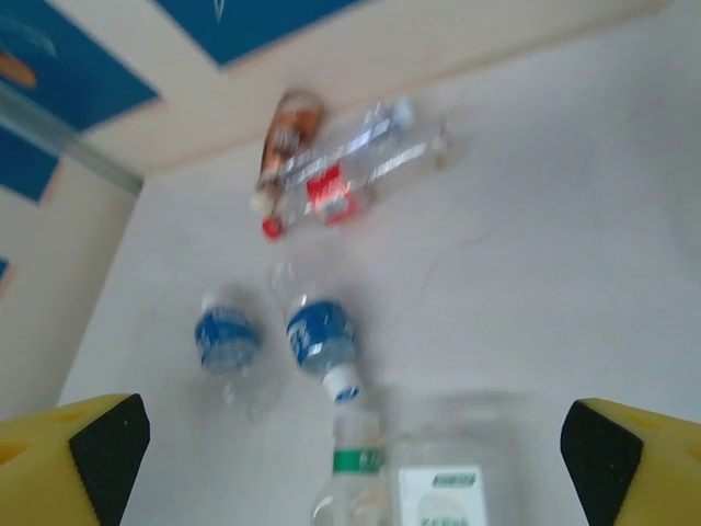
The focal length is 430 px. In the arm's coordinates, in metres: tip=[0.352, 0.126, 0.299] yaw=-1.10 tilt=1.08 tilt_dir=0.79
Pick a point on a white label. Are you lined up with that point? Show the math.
White label: at (441, 495)
Spot straight below the gripper: (552, 482)
Error right in the picture ≈ -0.065 m
Error up in the picture ≈ -0.009 m
Picture right, in the arm's axes = (cos(yaw), sin(yaw)) = (cos(-1.10), sin(-1.10)) = (0.454, -0.891)
Picture up, in the arm's axes = (-sin(yaw), cos(yaw)) = (0.891, 0.454)
Move = error right × picture right + error up × picture up = -0.065 × (0.454, -0.891) + (-0.009) × (0.891, 0.454) = (-0.038, 0.054) m
New position = tip + move = (0.352, 0.126) + (-0.038, 0.054) = (0.314, 0.180) m
Distance to move = √((-0.038)² + 0.054²) = 0.066 m
Lined up (within 0.02 m)? 0.066 ≥ 0.02, so no
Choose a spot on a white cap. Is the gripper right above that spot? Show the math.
White cap: at (342, 380)
Spot straight below the gripper: (552, 482)
Error right in the picture ≈ -0.150 m
Error up in the picture ≈ 0.082 m
Picture right, in the arm's axes = (cos(yaw), sin(yaw)) = (cos(-1.10), sin(-1.10)) = (0.454, -0.891)
Picture up, in the arm's axes = (-sin(yaw), cos(yaw)) = (0.891, 0.454)
Move = error right × picture right + error up × picture up = -0.150 × (0.454, -0.891) + 0.082 × (0.891, 0.454) = (0.005, 0.171) m
New position = tip + move = (0.352, 0.126) + (0.005, 0.171) = (0.357, 0.297) m
Distance to move = √(0.005² + 0.171²) = 0.171 m
Lined up (within 0.02 m)? 0.171 ≥ 0.02, so no
